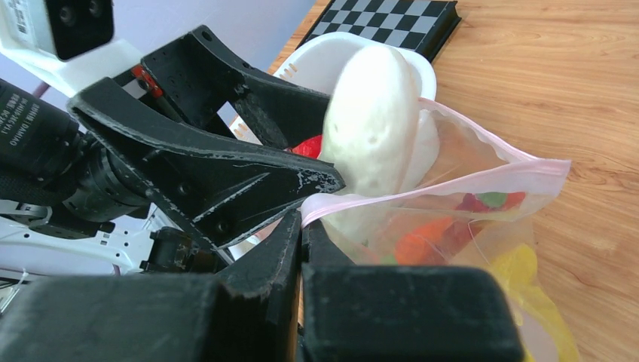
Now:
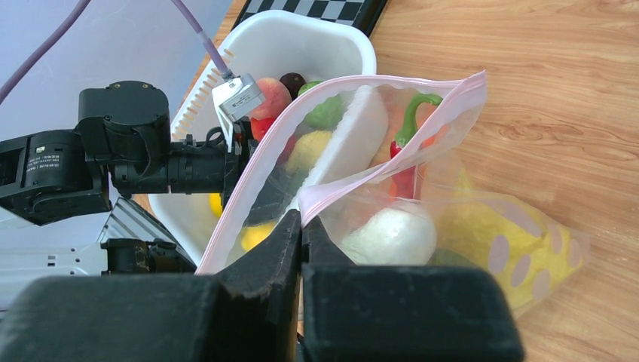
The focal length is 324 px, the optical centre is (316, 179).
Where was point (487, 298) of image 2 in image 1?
on the gripper
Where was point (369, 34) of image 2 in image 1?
[430, 63]
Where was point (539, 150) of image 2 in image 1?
[602, 195]
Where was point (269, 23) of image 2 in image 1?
[334, 43]
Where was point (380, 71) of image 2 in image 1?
[437, 99]
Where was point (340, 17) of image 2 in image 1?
[402, 45]
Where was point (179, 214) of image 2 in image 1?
hidden
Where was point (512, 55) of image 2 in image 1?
[579, 96]
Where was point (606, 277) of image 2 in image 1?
out of view
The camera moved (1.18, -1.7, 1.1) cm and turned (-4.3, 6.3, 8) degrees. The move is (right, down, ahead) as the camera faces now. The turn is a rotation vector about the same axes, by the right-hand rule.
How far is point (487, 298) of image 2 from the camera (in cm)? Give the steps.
Match in image 1: it moves with the camera, so can't triangulate
Estimated depth ≈ 3.3 cm
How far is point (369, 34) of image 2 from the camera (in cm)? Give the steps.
Match in image 1: (430, 63)
Lens distortion: small
With the camera's turn undone = (430, 63) rotated by (4.3, -6.3, -8) degrees = (376, 26)
Disparity in y = 26 − 34 = -8 px, too small to triangulate
Estimated depth ≈ 55.1 cm
